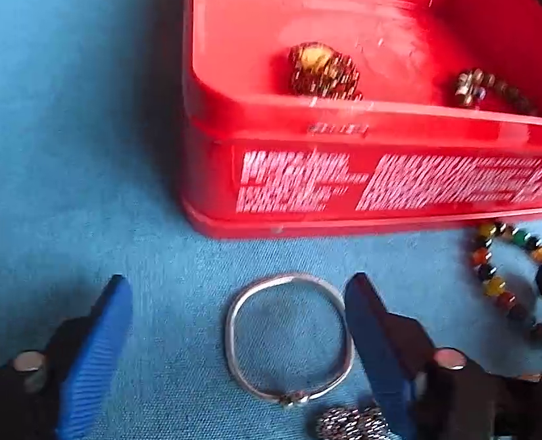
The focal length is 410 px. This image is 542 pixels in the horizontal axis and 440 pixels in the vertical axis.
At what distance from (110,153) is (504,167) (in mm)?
164

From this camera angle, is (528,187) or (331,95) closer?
(528,187)

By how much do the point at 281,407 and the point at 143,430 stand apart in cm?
4.4

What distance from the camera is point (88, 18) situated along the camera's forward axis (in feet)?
0.730

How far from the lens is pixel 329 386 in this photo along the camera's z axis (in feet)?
0.410

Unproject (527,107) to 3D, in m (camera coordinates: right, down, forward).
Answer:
(0.183, -0.073, 0.235)

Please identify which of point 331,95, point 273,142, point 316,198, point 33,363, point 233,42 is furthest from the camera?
point 233,42

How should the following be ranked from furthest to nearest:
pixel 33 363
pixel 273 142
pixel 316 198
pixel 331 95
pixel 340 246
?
1. pixel 331 95
2. pixel 340 246
3. pixel 316 198
4. pixel 273 142
5. pixel 33 363

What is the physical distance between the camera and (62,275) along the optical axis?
0.131 m

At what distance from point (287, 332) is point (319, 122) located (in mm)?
72

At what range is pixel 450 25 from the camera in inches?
11.87

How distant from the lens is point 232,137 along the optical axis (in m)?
0.108

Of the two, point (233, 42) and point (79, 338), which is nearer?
point (79, 338)

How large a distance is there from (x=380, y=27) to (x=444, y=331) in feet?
0.736

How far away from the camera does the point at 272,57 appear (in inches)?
8.79

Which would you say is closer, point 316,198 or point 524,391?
point 524,391

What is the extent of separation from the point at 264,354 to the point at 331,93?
0.436 ft

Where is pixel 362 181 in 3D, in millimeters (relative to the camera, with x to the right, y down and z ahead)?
(31, -12, 133)

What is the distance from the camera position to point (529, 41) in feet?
0.765

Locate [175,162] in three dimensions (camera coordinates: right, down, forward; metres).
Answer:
(-0.041, -0.025, 0.168)

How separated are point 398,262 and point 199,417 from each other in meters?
0.096

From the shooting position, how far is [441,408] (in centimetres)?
6.9

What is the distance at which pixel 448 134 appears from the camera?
0.386ft
